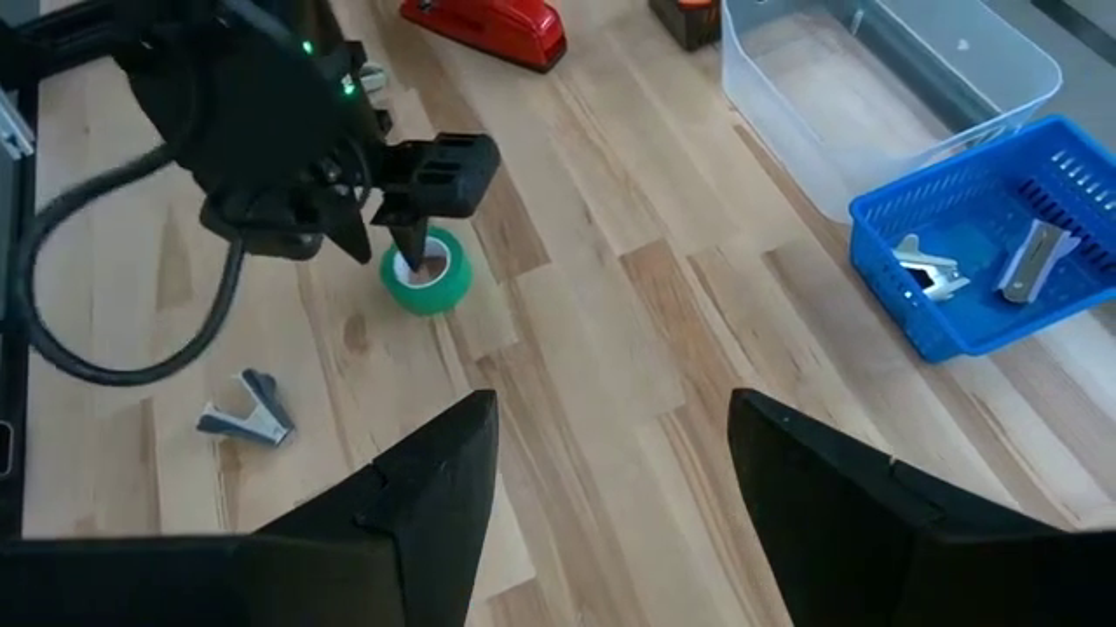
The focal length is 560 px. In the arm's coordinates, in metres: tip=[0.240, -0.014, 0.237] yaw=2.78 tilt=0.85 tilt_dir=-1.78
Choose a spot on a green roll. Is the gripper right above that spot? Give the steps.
Green roll: pixel (428, 296)
Where the gripper would land: (658, 539)
Error right in the picture ≈ -0.150 m
Error up in the picture ≈ 0.159 m
Picture right, in the arm's axes = (cos(yaw), sin(yaw)) = (cos(2.78), sin(2.78)) = (-0.935, 0.354)
Picture up, in the arm's axes = (-sin(yaw), cos(yaw)) = (-0.354, -0.935)
Move = error right × picture right + error up × picture up = -0.150 × (-0.935, 0.354) + 0.159 × (-0.354, -0.935) = (0.084, -0.202) m
New position = tip + move = (0.240, -0.014) + (0.084, -0.202) = (0.324, -0.216) m
Distance to move = √(0.084² + (-0.202)²) = 0.219 m
Lined up (within 0.02 m)? 0.219 ≥ 0.02, so no
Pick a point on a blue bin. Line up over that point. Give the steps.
Blue bin: pixel (966, 202)
Where the gripper would land: (658, 539)
Error right in the picture ≈ 0.231 m
Error up in the picture ≈ 0.217 m
Picture right, in the arm's axes = (cos(yaw), sin(yaw)) = (cos(2.78), sin(2.78)) = (-0.935, 0.354)
Picture up, in the arm's axes = (-sin(yaw), cos(yaw)) = (-0.354, -0.935)
Move = error right × picture right + error up × picture up = 0.231 × (-0.935, 0.354) + 0.217 × (-0.354, -0.935) = (-0.293, -0.121) m
New position = tip + move = (0.240, -0.014) + (-0.293, -0.121) = (-0.053, -0.135) m
Distance to move = √((-0.293)² + (-0.121)²) = 0.317 m
Lined up before the move (within 0.02 m)? 0.317 ≥ 0.02, so no
